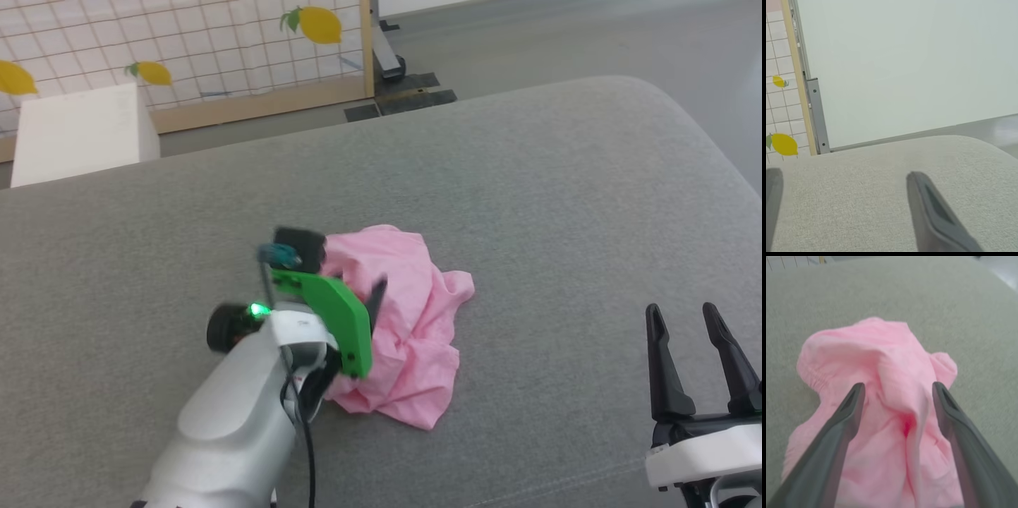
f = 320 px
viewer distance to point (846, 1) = 1.04 m
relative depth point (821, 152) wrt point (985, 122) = -0.28 m
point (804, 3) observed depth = 1.00 m
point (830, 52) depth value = 1.08 m
